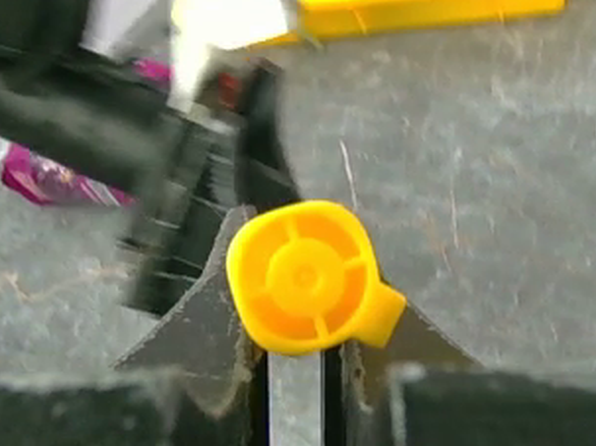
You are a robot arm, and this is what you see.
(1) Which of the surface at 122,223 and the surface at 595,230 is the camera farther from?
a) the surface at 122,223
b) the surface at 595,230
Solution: a
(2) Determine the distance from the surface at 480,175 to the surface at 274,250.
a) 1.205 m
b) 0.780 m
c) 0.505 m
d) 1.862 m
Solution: c
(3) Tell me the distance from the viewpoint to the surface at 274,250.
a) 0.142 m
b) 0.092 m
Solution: b
